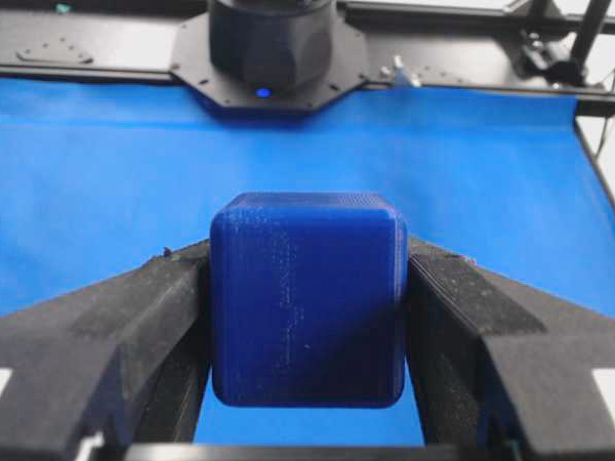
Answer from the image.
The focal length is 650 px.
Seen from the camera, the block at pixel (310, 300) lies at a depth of 128 mm.
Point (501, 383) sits 87 mm from the camera.
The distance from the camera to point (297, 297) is 128 mm.
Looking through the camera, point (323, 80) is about 649 mm away.
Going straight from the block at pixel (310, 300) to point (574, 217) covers 505 mm.
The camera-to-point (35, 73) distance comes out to 645 mm.
